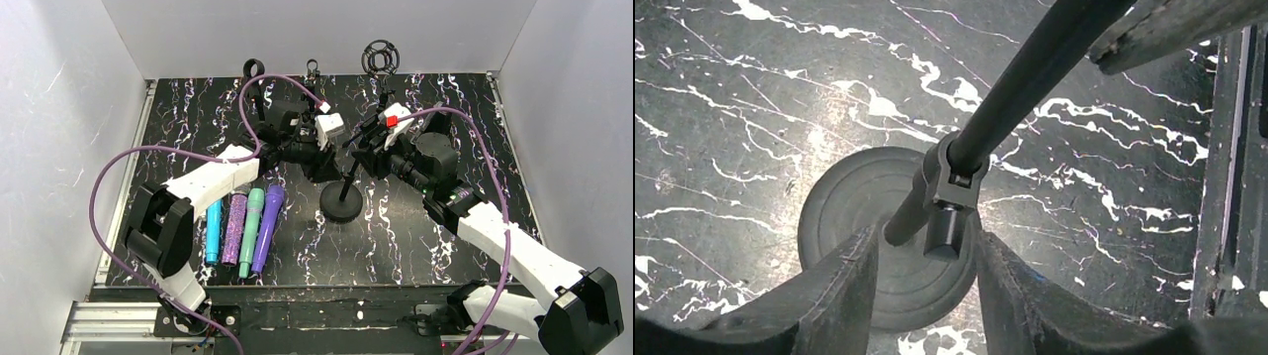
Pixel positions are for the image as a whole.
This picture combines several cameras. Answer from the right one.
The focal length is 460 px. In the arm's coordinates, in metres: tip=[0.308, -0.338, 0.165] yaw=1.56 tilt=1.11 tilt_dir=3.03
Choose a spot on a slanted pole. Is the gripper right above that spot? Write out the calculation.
Slanted pole: pixel (1056, 30)
Spot straight below the gripper: (925, 240)
Error right in the picture ~ 0.012 m
Error up in the picture ~ 0.034 m
Picture right, in the arm's axes = (cos(yaw), sin(yaw)) = (cos(1.56), sin(1.56)) = (0.011, 1.000)
Picture up, in the arm's axes = (-sin(yaw), cos(yaw)) = (-1.000, 0.011)
Move = error right * picture right + error up * picture up = 0.012 * (0.011, 1.000) + 0.034 * (-1.000, 0.011) = (-0.034, 0.012) m
Goal = tip + move = (0.308, -0.338) + (-0.034, 0.012) = (0.274, -0.326) m
Length of the move = sqrt((-0.034)**2 + 0.012**2) = 0.036 m
Lined up (within 0.02 m)? 0.036 >= 0.02, so no
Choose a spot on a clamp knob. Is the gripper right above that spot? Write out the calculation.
Clamp knob: pixel (945, 226)
Spot straight below the gripper: (925, 240)
Error right in the picture ~ 0.006 m
Error up in the picture ~ 0.004 m
Picture right, in the arm's axes = (cos(yaw), sin(yaw)) = (cos(1.56), sin(1.56)) = (0.011, 1.000)
Picture up, in the arm's axes = (-sin(yaw), cos(yaw)) = (-1.000, 0.011)
Move = error right * picture right + error up * picture up = 0.006 * (0.011, 1.000) + 0.004 * (-1.000, 0.011) = (-0.004, 0.006) m
Goal = tip + move = (0.308, -0.338) + (-0.004, 0.006) = (0.304, -0.332) m
Length of the move = sqrt((-0.004)**2 + 0.006**2) = 0.007 m
Lined up (within 0.02 m)? 0.007 < 0.02, so yes
